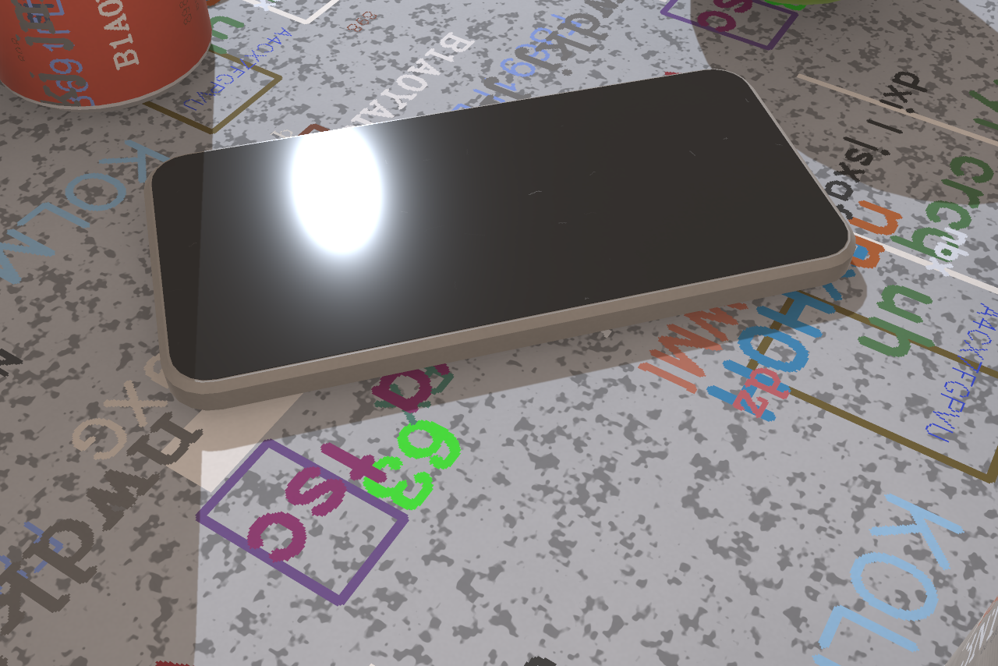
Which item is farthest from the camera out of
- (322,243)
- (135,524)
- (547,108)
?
(547,108)

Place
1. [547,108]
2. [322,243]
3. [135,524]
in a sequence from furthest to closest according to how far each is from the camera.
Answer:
[547,108] → [322,243] → [135,524]

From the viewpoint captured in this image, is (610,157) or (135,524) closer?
(135,524)

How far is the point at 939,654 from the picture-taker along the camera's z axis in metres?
0.175

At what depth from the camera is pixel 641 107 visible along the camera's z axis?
0.827 ft

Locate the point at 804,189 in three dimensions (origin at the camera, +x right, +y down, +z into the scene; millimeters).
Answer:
(65, -31, 234)

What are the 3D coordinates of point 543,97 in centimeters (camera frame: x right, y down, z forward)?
(1.0, -5.5, 25.4)

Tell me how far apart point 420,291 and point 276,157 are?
0.052 metres

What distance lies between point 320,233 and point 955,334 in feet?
0.425

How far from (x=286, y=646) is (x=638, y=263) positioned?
0.100 m

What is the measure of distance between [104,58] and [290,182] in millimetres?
55

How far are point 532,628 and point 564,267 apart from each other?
0.243 feet

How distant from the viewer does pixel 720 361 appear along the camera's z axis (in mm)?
214

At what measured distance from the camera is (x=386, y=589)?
18.1 cm

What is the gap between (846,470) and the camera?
197mm

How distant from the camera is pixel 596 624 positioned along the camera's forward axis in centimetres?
17.7

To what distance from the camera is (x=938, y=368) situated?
0.213 meters

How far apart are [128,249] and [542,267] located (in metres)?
0.089

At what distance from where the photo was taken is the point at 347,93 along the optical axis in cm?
26.8

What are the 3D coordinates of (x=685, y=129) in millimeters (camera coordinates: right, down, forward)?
(42, -46, 247)

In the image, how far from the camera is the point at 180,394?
20.1 centimetres

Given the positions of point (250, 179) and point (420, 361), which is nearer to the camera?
point (420, 361)
